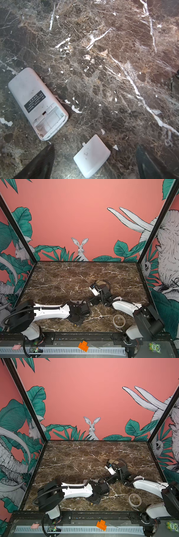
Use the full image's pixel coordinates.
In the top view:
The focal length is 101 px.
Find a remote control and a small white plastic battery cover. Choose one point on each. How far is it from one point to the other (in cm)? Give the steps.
Remote control: pixel (33, 95), depth ≈ 17.7 cm
Small white plastic battery cover: pixel (91, 161), depth ≈ 14.7 cm
Difference in the image plane ≈ 13.7 cm
Depth difference = 17.7 - 14.7 = 3.0 cm
Total distance = sqrt(difference in the image plane^2 + depth difference^2) = sqrt(13.7^2 + 3.0^2) = 14.0 cm
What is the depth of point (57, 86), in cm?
19.7
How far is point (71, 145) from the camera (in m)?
0.162
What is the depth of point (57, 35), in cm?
23.5
